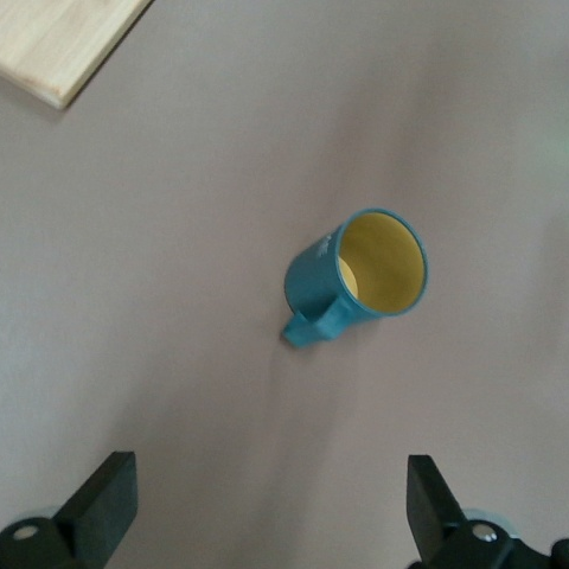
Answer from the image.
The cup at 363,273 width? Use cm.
about 6.9cm

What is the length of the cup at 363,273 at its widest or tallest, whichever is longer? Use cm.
about 12.0cm

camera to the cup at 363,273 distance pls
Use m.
about 0.400m

